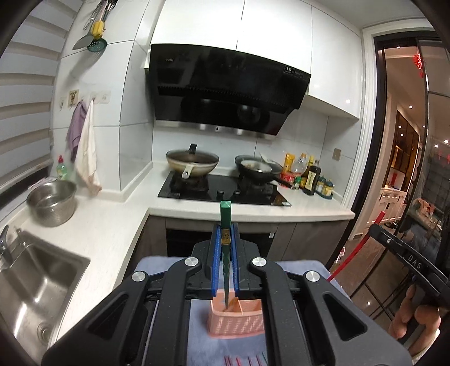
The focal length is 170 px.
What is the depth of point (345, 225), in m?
1.017
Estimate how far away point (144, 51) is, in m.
0.615
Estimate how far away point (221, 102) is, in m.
1.009
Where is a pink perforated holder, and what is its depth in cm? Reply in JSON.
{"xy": [239, 320], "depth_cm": 26.6}
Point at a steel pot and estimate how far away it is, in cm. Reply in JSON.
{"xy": [189, 163], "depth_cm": 90.3}
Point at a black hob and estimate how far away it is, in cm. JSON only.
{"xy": [213, 188], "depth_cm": 104.2}
